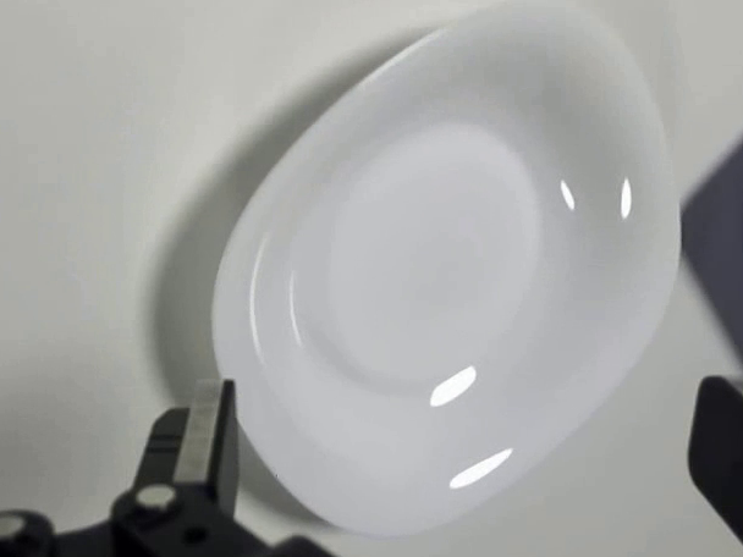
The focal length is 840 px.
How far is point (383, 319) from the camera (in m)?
0.369
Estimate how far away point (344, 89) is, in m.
0.319
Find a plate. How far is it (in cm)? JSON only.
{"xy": [435, 249], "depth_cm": 36.7}
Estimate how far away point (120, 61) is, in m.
0.280
